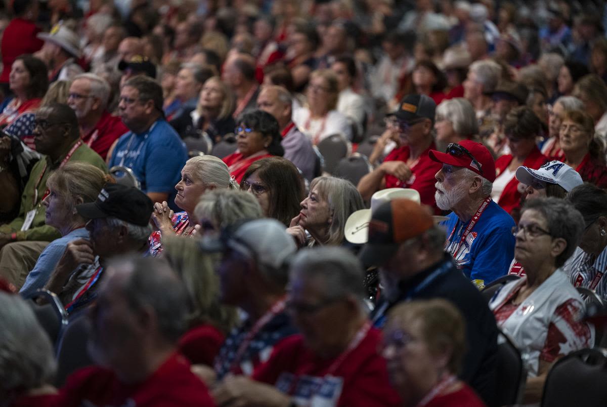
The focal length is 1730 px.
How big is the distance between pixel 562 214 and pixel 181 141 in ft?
18.7

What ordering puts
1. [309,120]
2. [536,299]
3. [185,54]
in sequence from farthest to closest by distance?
[185,54] → [309,120] → [536,299]

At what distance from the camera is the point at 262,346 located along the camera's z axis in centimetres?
557

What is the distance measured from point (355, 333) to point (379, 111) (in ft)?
49.5

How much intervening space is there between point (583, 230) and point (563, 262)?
78 centimetres

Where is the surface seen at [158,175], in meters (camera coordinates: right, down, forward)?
(-1.00, -0.19, 11.89)

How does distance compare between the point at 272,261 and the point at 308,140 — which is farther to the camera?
the point at 308,140

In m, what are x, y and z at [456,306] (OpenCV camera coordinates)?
(0.53, 0.36, 6.00)

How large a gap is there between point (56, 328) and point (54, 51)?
1165 cm

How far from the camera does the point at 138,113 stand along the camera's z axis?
12414 mm

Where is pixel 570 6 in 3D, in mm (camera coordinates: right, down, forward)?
(4471, -3286, 28906)

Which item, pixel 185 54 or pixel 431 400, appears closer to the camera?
pixel 431 400

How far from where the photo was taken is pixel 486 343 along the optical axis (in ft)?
20.1

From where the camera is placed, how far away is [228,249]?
18.5ft

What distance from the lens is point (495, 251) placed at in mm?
8797

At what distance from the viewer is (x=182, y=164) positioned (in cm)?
1212

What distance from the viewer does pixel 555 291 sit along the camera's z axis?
6863 mm

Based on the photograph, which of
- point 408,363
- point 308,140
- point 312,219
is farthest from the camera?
point 308,140

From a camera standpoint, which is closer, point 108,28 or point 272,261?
point 272,261

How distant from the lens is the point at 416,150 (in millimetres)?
12461

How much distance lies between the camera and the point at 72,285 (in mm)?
8195

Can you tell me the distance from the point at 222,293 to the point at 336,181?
3.46m

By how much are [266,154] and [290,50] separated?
1100cm
